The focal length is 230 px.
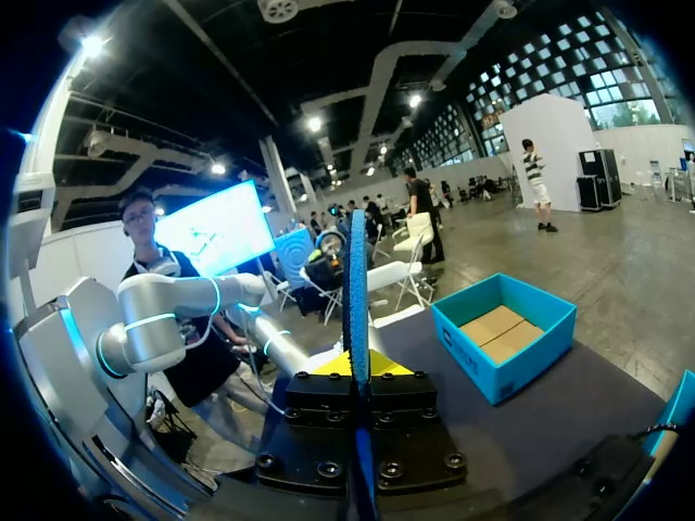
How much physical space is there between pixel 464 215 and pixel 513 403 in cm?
626.6

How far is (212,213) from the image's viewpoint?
1.537 m

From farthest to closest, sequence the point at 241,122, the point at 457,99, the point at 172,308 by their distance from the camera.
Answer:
the point at 457,99, the point at 241,122, the point at 172,308

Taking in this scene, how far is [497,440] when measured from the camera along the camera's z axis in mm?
314

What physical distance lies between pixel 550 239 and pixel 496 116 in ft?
13.928

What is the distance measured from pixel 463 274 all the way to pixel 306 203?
16.666 ft

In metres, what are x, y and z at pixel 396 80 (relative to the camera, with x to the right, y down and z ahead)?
(0.868, -4.727, 4.344)

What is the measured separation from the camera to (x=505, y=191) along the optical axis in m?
5.946

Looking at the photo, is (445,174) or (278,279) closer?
(278,279)

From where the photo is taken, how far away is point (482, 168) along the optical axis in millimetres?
6229

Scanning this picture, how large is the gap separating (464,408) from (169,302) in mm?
700

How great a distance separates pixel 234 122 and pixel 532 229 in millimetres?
6841

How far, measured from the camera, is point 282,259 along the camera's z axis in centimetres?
322.3

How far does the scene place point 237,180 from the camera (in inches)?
216.62

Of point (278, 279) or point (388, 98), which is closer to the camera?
point (278, 279)

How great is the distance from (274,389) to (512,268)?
115.94 inches

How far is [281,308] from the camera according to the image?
4.028 m

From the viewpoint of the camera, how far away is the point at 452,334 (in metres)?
0.586

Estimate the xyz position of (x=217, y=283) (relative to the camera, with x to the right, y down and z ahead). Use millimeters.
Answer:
(-369, 43, 499)

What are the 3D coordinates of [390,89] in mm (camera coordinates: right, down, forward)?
(727, -4663, 4657)

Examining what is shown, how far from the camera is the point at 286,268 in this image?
324.1 cm

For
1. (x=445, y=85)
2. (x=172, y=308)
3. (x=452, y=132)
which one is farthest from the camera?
(x=452, y=132)

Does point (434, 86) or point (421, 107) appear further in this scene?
point (421, 107)
